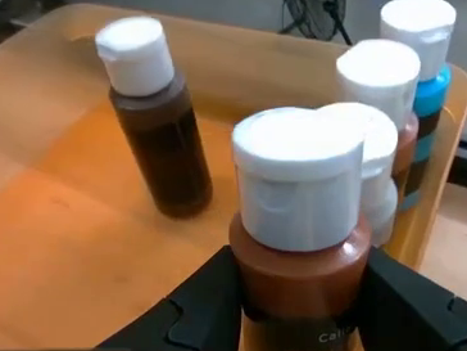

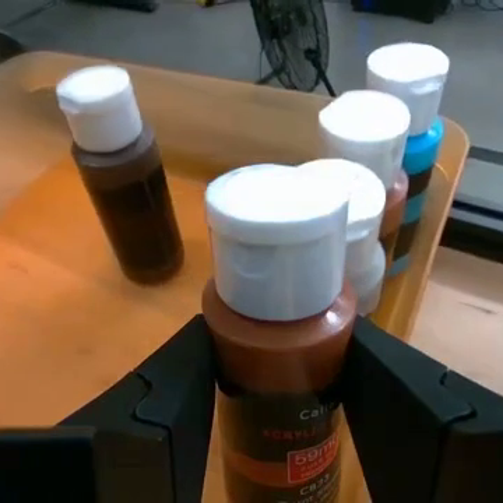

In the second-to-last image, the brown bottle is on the left.
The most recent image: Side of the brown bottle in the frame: left.
